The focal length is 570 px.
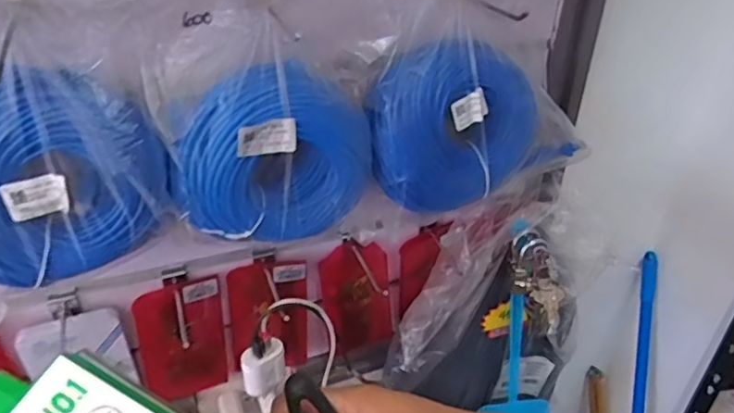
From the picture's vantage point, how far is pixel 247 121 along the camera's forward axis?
46.8 centimetres

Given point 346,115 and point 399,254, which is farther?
point 399,254

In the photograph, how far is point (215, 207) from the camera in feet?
1.642

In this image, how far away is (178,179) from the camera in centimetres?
47.9

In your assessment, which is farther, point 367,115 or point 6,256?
point 367,115

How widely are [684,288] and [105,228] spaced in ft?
3.487

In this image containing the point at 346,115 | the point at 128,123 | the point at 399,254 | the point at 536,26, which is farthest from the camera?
the point at 399,254

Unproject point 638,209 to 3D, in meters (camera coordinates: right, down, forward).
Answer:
(0.497, 0.006, 1.012)

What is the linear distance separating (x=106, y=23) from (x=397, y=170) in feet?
0.887

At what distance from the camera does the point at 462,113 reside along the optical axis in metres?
0.554

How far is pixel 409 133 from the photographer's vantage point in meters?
0.543

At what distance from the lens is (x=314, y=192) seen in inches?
20.95

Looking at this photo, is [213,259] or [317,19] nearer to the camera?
[317,19]

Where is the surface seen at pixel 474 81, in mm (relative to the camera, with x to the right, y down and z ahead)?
(103, -120, 540)

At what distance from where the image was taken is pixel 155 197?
0.476 meters

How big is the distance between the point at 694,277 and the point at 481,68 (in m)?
0.811

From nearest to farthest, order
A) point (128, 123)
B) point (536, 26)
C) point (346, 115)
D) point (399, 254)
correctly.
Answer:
point (128, 123), point (346, 115), point (536, 26), point (399, 254)

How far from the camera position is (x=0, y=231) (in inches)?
18.10

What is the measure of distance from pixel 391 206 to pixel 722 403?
2.705ft

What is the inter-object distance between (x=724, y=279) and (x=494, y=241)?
682mm

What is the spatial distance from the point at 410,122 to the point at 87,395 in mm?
368

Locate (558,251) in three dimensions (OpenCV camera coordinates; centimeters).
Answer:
(24.4, 5.7, 71.4)

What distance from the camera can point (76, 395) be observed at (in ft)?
0.781
